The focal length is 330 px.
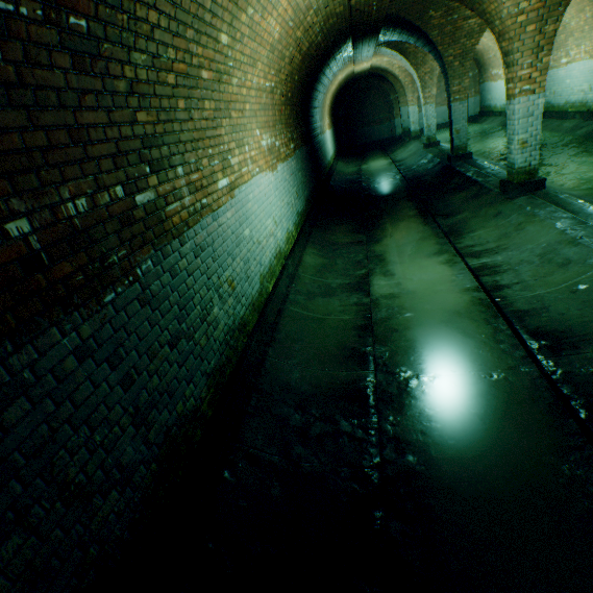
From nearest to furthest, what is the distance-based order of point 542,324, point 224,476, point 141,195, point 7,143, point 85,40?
point 7,143, point 85,40, point 141,195, point 224,476, point 542,324

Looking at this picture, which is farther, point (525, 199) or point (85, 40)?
point (525, 199)

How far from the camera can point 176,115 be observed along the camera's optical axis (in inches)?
118

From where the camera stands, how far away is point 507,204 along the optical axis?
271 inches

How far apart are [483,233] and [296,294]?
3886 mm

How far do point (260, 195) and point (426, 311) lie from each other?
3.15 meters

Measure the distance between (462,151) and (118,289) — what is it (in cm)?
1233

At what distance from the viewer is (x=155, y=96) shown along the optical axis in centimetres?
264

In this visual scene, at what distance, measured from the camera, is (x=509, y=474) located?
2.77 m

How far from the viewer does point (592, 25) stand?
11.2 metres

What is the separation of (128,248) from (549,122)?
59.3 feet

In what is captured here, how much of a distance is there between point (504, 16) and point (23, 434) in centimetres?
836

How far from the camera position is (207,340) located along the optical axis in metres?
3.24

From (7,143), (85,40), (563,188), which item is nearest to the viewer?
(7,143)

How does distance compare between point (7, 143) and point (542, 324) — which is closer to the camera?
point (7, 143)

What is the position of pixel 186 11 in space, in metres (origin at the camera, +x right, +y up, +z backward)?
(-0.93, 2.38, -2.72)

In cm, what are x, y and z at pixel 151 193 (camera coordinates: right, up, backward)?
(-117, 83, -262)

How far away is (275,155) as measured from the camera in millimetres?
6623

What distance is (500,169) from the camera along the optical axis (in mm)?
9249

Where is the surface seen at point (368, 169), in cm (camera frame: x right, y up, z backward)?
(379, 680, -1787)

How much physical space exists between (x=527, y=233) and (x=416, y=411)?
4.11 metres

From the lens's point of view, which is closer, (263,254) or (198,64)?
(198,64)

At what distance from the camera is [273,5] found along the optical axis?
14.4ft
